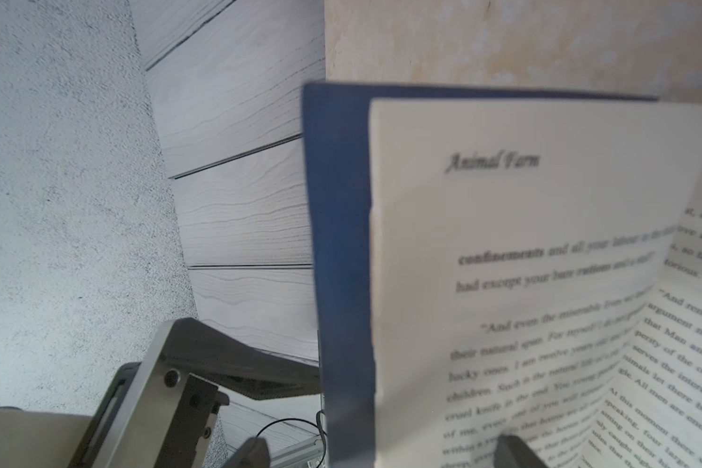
Prompt: From the book at [688, 312], is the gripper toward the left or right edge of the image?
Response: Left.

Prompt: In which vertical direction, as seen in the image, should the gripper move to get closer to the book at [688, 312]?
Response: Up.

